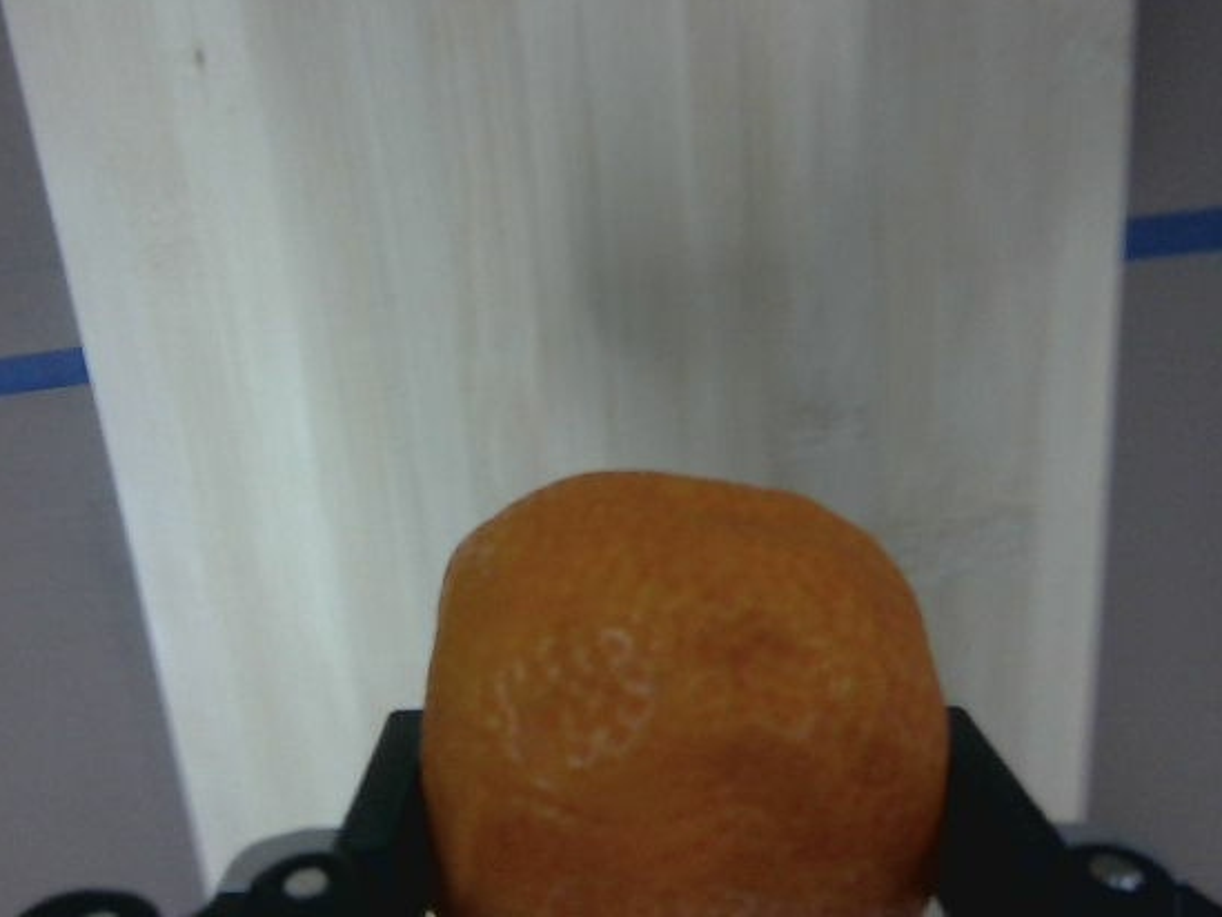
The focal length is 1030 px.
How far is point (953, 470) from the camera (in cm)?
24.6
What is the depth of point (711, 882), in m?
0.137
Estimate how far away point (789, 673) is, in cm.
14.4
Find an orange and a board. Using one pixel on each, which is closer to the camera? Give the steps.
Orange: pixel (684, 706), depth ≈ 14.1 cm
Board: pixel (537, 228), depth ≈ 23.7 cm
Depths: 14.1 < 23.7
Answer: orange
